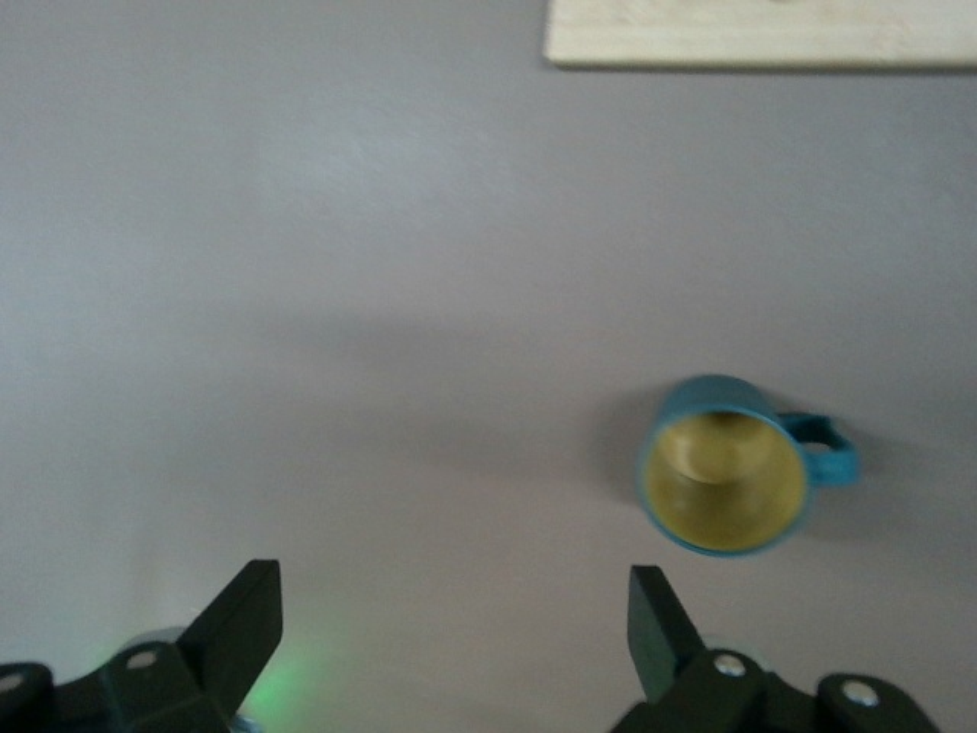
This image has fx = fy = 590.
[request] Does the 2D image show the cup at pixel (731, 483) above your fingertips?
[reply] Yes.
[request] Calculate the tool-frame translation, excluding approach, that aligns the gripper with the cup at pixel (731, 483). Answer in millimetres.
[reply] The sideways and vertical offset from the gripper's axis to the cup at pixel (731, 483) is 161 millimetres to the right and 26 millimetres down.
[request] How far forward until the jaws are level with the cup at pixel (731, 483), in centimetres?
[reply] Looks like 20.7 centimetres.
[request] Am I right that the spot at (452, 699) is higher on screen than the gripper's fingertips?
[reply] No.
